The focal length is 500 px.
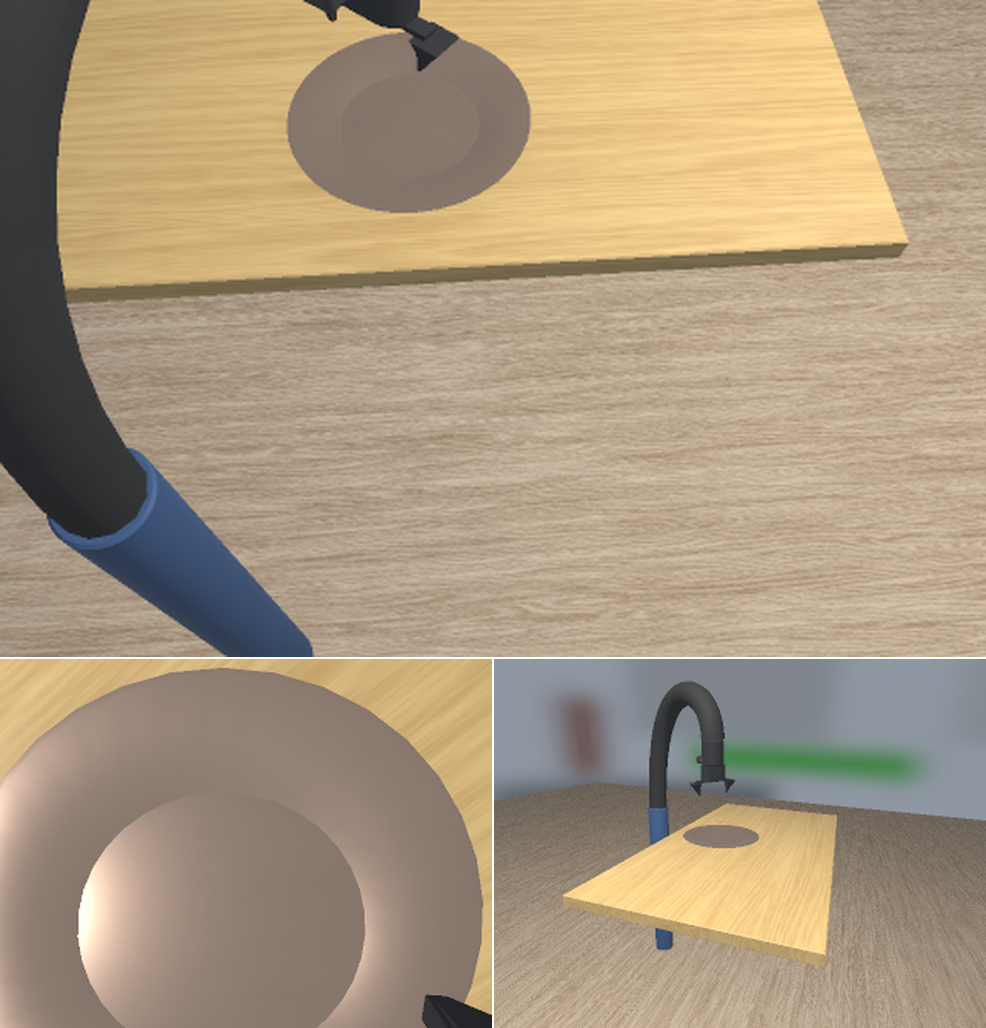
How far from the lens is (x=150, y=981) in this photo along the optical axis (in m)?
0.261

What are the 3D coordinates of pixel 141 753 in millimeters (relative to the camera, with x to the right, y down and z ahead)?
(-49, -42, 230)

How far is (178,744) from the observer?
0.231 m

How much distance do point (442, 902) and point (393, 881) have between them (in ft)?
0.086

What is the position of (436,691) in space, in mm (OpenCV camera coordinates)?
(91, -73, 245)

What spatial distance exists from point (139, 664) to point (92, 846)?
0.090 metres

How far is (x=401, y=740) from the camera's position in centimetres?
23.2

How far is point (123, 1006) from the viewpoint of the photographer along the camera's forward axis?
0.262m

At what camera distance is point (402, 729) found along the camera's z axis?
0.813ft

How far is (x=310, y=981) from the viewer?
266 millimetres

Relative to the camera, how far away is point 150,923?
254 mm

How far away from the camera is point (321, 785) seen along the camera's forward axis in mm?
241

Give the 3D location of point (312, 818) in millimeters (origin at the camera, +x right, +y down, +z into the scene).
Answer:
(32, -12, 249)

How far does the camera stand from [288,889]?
0.256 meters
